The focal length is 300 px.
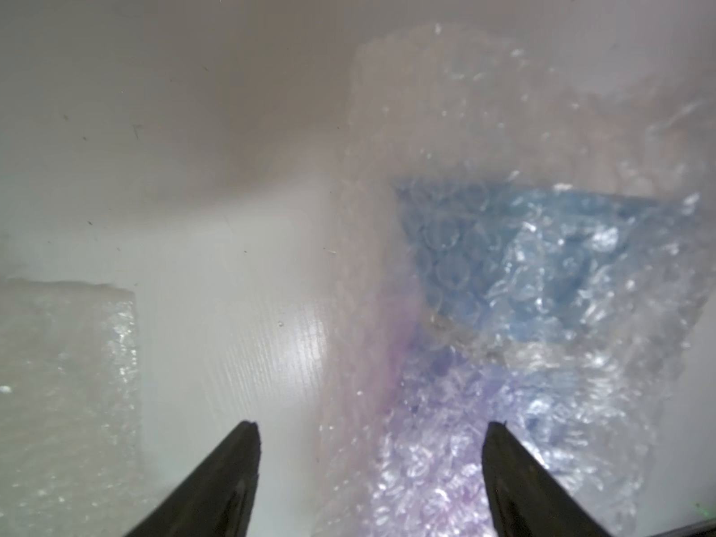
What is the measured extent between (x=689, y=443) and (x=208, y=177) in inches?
16.83

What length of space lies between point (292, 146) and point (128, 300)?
113 millimetres

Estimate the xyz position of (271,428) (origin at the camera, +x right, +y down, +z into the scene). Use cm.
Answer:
(-5.6, 9.7, 19.8)

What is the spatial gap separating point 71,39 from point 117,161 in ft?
0.152

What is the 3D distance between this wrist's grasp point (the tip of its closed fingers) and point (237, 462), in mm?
39

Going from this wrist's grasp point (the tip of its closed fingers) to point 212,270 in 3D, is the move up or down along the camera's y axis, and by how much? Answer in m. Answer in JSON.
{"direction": "up", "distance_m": 0.049}

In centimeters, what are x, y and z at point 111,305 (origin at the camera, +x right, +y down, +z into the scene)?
(-12.7, 1.8, 16.1)

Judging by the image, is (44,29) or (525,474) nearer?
(525,474)

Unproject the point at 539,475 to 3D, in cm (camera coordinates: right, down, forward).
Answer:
(4.3, 4.6, 6.9)

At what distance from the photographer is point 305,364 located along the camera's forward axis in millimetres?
186

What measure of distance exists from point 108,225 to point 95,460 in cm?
13.7

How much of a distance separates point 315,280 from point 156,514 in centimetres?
11.7

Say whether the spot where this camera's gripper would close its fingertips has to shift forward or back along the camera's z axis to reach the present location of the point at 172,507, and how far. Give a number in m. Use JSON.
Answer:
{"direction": "back", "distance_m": 0.031}

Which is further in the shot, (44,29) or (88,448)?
(88,448)

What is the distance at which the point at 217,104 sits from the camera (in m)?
0.142

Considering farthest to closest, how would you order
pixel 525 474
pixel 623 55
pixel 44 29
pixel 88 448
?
pixel 88 448 → pixel 623 55 → pixel 44 29 → pixel 525 474

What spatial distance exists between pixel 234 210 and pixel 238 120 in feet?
0.132

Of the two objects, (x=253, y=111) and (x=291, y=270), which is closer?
(x=253, y=111)

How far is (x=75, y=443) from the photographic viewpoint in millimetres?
181

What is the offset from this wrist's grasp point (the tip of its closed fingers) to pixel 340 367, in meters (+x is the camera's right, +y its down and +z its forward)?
(-0.015, 0.008, 0.095)

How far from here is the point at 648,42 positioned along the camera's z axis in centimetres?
15.2

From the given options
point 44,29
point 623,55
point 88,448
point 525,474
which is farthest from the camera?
point 88,448

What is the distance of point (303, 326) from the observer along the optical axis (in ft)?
0.586

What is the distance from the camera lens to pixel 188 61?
0.448 feet

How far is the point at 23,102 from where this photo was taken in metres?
0.134

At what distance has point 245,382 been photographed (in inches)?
7.28

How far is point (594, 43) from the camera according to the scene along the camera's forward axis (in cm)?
14.9
